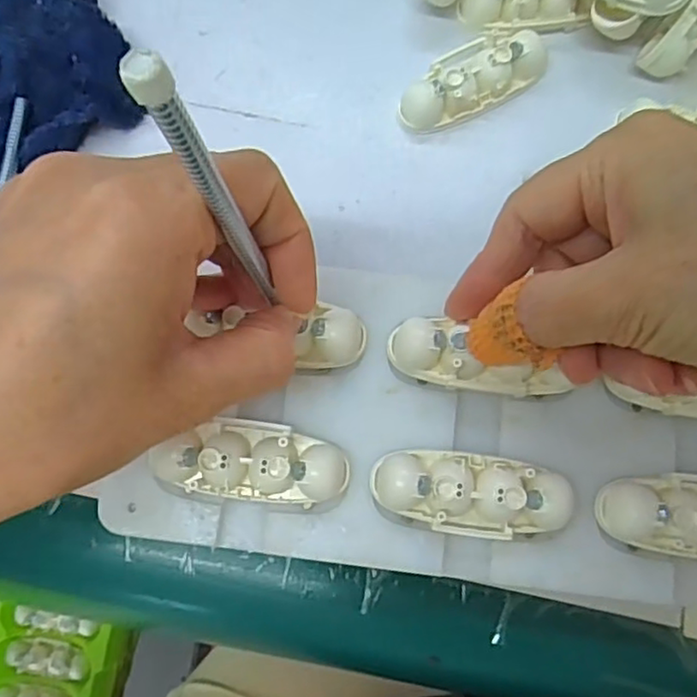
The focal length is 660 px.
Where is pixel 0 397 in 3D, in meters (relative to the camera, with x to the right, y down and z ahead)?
(-0.069, 0.010, 0.132)

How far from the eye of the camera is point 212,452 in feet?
0.68

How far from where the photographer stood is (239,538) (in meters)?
0.22

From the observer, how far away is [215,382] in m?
0.17

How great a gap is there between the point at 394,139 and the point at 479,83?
0.130 ft

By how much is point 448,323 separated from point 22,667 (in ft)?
1.43

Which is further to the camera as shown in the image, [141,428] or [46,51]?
[46,51]

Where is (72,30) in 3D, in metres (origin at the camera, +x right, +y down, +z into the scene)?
(-0.107, -0.123, 0.256)

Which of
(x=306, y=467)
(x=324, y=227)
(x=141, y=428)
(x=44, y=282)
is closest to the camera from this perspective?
(x=44, y=282)

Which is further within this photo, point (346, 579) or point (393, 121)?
point (393, 121)

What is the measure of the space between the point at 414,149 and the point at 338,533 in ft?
0.50

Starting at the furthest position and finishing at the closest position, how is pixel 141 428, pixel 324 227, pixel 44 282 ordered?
pixel 324 227, pixel 141 428, pixel 44 282

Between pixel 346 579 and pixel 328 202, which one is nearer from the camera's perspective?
pixel 346 579

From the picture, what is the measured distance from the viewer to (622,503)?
0.21 metres

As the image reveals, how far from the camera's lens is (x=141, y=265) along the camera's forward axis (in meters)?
0.14

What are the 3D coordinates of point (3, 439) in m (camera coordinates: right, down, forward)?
(-0.070, 0.018, 0.134)

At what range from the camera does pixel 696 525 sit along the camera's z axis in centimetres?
20.2

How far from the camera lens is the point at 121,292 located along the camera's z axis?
13.5cm

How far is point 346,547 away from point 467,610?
0.05 meters

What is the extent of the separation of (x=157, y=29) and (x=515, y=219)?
0.18m

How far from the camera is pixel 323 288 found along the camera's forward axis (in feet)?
0.76

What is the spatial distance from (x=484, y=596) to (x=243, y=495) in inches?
3.58

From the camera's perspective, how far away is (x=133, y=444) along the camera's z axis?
15.5 centimetres
